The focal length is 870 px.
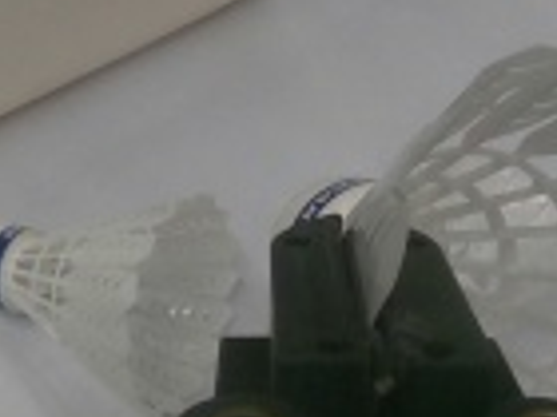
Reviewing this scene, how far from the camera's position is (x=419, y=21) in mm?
364

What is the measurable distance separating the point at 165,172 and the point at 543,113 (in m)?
0.18

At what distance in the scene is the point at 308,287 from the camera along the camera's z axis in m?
0.10

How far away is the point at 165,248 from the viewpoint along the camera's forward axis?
0.22 meters

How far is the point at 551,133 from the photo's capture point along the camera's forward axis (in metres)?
0.14

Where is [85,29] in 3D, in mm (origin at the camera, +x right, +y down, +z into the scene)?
(-66, -61, 295)

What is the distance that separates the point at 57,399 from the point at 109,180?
82 mm

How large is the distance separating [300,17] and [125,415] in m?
0.18

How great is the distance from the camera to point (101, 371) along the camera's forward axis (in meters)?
0.23

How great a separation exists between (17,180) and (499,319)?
0.607ft

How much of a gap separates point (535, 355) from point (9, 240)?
153mm

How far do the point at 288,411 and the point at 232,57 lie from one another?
0.907 feet

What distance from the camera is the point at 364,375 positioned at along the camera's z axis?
8.0 centimetres

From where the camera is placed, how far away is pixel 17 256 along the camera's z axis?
0.810 ft

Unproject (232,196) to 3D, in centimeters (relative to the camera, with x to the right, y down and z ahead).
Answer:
(-1.6, -0.4, 30.1)

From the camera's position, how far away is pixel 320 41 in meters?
0.35

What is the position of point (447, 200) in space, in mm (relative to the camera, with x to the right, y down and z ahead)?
(33, -1, 169)

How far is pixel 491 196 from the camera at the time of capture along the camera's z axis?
6.62 inches
